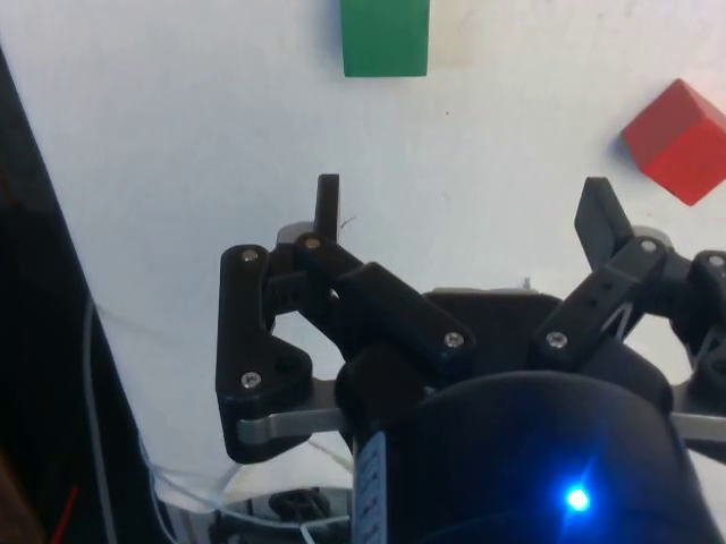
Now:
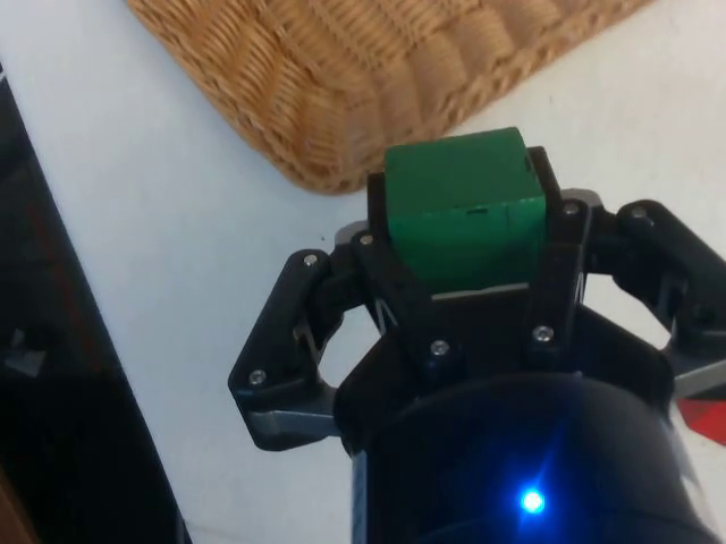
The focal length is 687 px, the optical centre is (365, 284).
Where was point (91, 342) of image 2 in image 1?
[5, 170]
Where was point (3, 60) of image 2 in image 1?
out of view
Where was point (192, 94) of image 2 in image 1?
out of view
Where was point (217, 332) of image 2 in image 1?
[129, 39]
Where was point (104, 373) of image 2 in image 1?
[20, 205]
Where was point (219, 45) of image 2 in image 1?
out of view
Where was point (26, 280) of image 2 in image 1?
out of view
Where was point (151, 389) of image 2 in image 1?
[52, 114]
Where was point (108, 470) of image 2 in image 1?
[24, 309]
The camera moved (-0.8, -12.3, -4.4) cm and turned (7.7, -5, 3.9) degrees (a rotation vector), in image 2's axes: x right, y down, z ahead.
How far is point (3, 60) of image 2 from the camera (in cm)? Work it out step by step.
Match in image 1: out of view, so can't triangulate
Depth by eye ≈ 41.7 cm
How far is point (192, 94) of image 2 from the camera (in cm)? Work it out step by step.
Match in image 1: out of view, so can't triangulate
Depth by eye ≈ 41.9 cm
